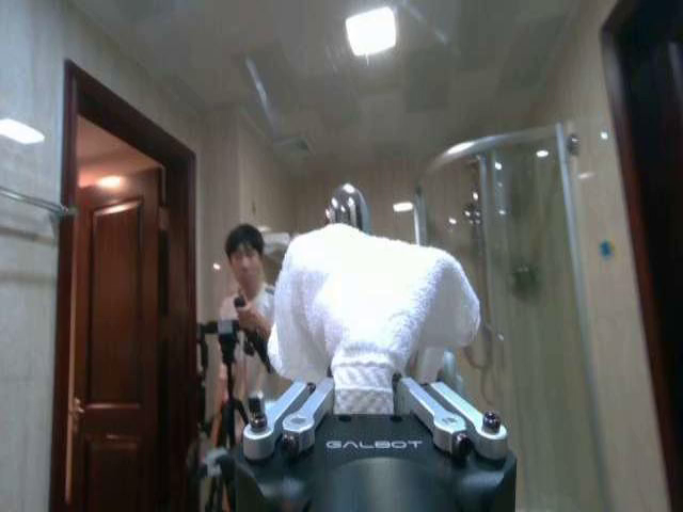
- Measure the surface at (549, 233) to the surface at (451, 116), straight line. Measure in meters.
- about 0.97 m
- How far from the surface at (100, 45) is the surface at (626, 227)? Measure in meters.
- about 2.51 m
- What depth does the camera see the surface at (549, 233) at? Measure in meters.
- about 2.02 m
- depth check: the surface at (100, 45) vs the surface at (385, 191), which is farther
- the surface at (385, 191)
- How much is the distance from the surface at (385, 191) to the surface at (255, 189)? Measure in meters.
- about 1.20 m
